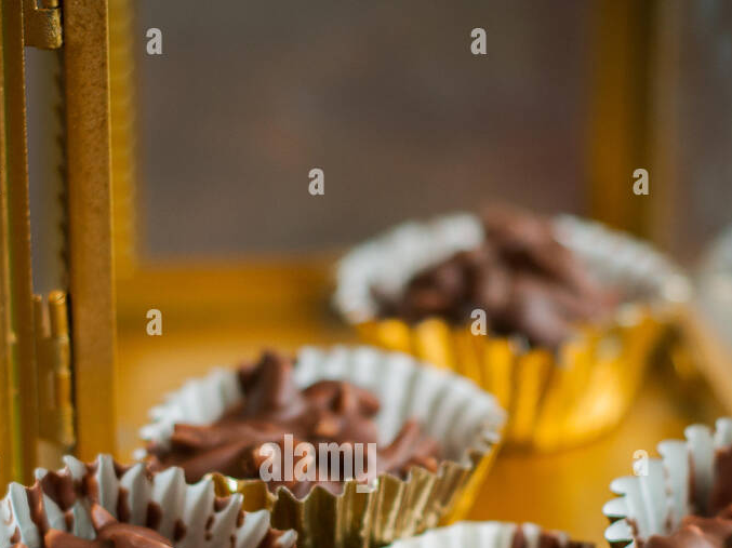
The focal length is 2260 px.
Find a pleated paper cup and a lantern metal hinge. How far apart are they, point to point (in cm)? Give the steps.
Pleated paper cup: at (190, 537), depth ≈ 31.6 cm
Lantern metal hinge: at (54, 366), depth ≈ 32.5 cm
Offset across the image ≈ 3.2 cm
Depth offset = 32.5 - 31.6 = 0.9 cm
Total distance = sqrt(offset across the image^2 + depth offset^2) = sqrt(3.2^2 + 0.9^2) = 3.3 cm
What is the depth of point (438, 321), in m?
0.393
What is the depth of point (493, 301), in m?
0.394
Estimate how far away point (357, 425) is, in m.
0.339
